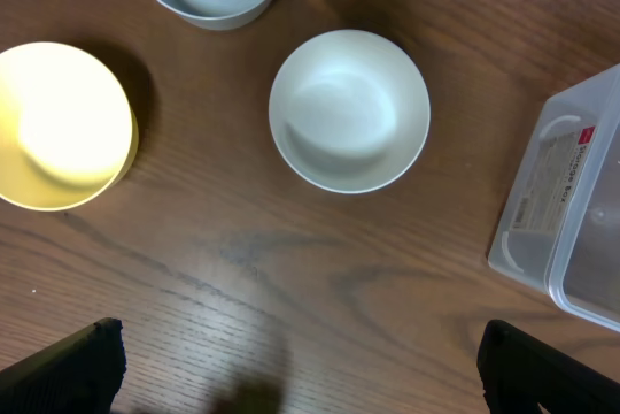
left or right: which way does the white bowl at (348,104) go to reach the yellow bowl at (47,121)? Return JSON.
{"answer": "left"}
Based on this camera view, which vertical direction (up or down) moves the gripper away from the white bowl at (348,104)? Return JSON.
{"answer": "down"}
